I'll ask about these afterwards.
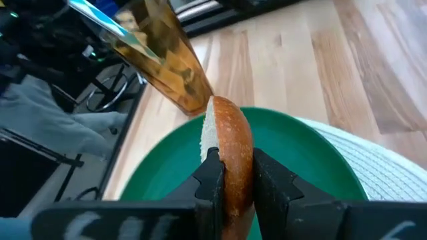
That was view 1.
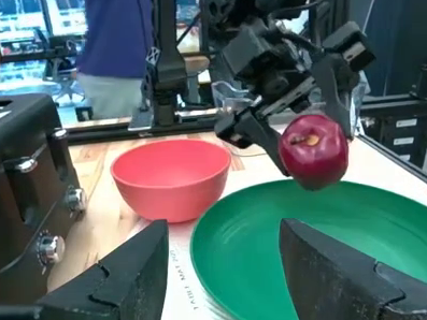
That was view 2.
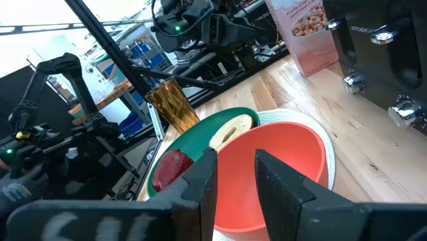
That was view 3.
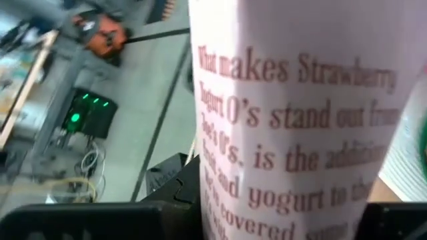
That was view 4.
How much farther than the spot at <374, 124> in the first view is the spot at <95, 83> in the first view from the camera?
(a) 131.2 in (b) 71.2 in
b
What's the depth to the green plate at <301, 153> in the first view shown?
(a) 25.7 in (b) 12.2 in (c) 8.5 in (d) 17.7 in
c
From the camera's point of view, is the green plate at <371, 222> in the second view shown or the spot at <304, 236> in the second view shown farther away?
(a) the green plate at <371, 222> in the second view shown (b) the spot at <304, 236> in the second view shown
a
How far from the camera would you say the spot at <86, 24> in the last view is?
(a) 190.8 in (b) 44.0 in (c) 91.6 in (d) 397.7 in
c
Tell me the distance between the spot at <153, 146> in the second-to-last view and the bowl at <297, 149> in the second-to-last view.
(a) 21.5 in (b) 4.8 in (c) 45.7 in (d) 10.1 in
a
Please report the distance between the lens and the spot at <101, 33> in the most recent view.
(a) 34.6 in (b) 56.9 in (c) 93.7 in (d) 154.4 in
c
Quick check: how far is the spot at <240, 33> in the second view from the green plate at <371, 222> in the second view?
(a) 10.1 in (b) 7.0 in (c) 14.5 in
a
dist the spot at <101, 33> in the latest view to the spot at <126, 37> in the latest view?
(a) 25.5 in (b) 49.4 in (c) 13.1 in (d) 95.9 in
c
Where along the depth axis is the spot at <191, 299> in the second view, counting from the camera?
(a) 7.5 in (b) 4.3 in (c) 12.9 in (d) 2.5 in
c
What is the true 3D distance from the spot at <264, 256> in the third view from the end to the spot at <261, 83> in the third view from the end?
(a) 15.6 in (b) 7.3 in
b
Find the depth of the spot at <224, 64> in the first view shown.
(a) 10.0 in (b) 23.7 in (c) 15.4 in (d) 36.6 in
c
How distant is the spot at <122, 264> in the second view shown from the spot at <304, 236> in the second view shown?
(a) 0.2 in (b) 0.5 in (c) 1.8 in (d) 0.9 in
c
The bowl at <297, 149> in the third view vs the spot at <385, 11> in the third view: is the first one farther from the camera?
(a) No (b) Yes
b
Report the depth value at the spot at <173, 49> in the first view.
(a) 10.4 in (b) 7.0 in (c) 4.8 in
a
